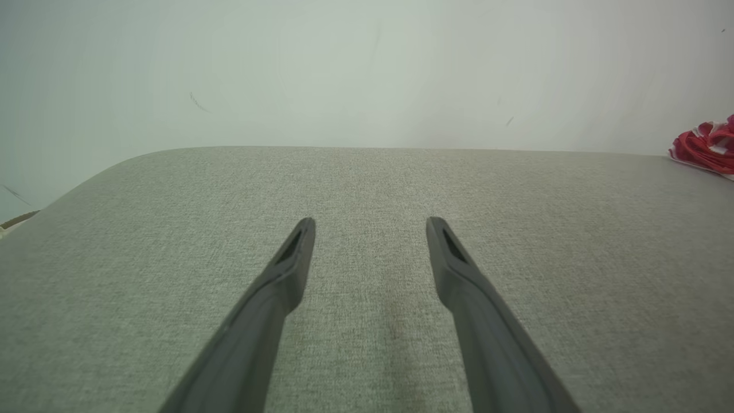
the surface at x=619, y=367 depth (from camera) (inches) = 4.8
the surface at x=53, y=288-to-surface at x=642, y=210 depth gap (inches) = 2.8
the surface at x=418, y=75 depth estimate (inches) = 18.1
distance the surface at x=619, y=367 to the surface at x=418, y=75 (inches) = 17.3
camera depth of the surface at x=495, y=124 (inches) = 20.0
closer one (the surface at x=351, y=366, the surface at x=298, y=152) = surface at x=351, y=366
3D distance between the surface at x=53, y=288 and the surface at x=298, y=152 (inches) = 9.1
